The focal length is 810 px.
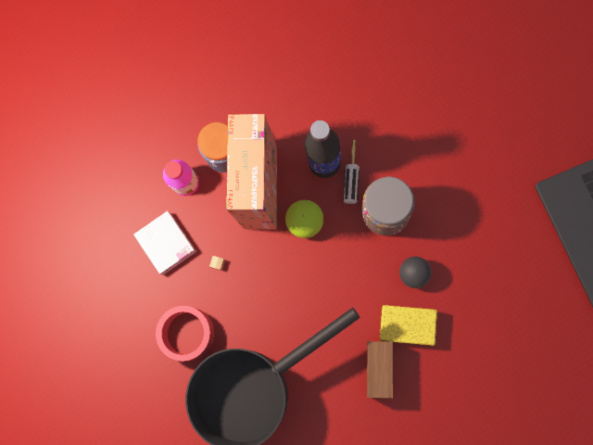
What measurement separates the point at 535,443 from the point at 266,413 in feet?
1.551

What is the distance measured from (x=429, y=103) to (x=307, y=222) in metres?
0.330

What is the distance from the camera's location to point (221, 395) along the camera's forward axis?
4.797 ft

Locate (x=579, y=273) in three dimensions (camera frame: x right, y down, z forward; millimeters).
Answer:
(502, 91, 1444)

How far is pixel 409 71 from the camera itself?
1.535 m

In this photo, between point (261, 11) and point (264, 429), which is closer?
point (264, 429)

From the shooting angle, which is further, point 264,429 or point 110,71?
point 110,71

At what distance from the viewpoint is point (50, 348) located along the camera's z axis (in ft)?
4.923

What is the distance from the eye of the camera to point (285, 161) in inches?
60.01

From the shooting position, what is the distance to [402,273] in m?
1.434

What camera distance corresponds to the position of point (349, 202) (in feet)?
4.872

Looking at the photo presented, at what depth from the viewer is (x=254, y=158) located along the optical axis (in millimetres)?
1304

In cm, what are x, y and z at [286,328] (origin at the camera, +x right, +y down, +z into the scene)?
(-1.8, 19.2, 147.6)

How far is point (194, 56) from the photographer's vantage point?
1.568 metres

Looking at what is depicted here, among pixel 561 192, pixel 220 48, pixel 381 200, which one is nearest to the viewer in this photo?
pixel 381 200

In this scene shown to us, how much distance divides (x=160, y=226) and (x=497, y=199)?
2.026 feet

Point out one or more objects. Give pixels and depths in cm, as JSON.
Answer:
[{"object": "sponge", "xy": [408, 324], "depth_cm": 143.0}, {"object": "box", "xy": [165, 243], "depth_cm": 148.8}, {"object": "screwdriver", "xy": [351, 179], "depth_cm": 148.4}]

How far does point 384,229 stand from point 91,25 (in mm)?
705
